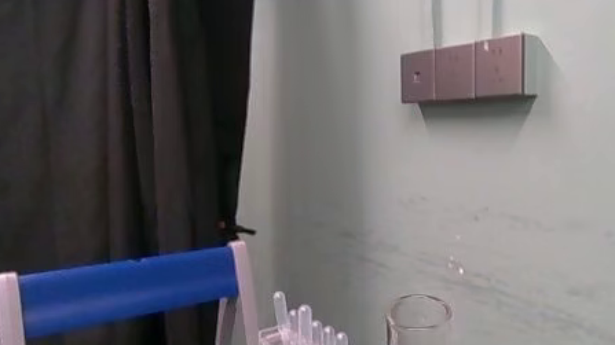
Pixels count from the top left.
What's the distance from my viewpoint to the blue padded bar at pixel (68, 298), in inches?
24.3 in
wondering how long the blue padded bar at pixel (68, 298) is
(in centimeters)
25.2 cm
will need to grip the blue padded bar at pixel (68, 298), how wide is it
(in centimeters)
6.7 cm
